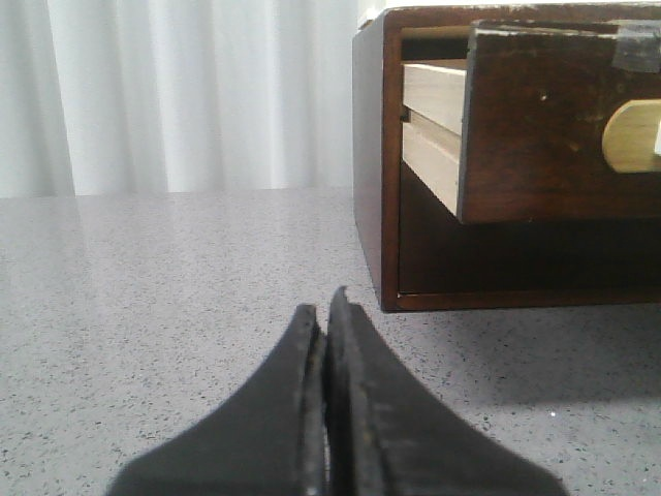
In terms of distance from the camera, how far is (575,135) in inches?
7.93

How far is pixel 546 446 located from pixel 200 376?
192mm

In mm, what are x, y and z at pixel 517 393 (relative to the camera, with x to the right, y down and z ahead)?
(103, 92, 281)

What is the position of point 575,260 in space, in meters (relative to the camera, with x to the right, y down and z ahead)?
(0.177, 0.026, 0.368)

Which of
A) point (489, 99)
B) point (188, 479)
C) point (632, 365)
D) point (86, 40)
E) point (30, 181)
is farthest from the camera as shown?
point (30, 181)

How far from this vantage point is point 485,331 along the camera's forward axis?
34.7 cm

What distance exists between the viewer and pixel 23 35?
28.09 inches

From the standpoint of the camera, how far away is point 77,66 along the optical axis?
28.40 inches

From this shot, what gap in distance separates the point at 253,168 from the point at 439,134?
0.55 meters

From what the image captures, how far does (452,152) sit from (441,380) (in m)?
0.14

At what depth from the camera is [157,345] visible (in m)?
0.34

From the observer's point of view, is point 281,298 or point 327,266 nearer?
point 281,298

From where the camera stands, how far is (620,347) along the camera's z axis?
323 millimetres

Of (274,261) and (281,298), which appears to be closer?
(281,298)

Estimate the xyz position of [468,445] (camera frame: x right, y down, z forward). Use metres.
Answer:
(0.017, 0.028, 0.064)

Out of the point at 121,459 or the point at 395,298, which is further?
the point at 395,298

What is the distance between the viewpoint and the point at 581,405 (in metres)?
0.27

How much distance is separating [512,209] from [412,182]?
0.14 meters

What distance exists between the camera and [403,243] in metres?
0.36

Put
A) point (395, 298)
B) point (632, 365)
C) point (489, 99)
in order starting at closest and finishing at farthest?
point (489, 99) → point (632, 365) → point (395, 298)

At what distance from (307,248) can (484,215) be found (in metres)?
0.32

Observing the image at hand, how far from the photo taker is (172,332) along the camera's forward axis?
35.9 cm

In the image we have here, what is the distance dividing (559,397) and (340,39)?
0.59 m
